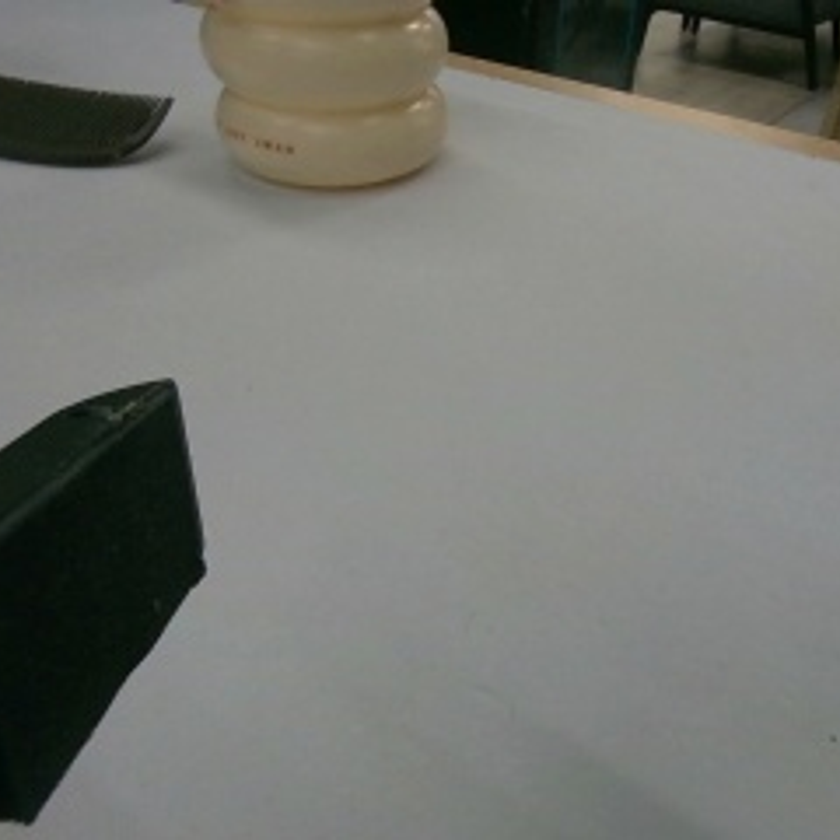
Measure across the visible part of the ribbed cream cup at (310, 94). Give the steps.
Real size ~ 9.1 cm
Edge pixels: (222, 94), (439, 94)
Size in the image = 439 - 222 = 217 px
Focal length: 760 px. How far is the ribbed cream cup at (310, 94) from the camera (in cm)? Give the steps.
Distance from the camera = focal length * real size / size in the image = 760 * 9.1 / 217 = 31.9 cm
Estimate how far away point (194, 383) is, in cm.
22.0
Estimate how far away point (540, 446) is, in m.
0.20
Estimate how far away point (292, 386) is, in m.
0.22
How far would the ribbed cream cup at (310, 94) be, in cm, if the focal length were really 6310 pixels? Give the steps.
Distance from the camera = focal length * real size / size in the image = 6310 * 9.1 / 217 = 264.6 cm
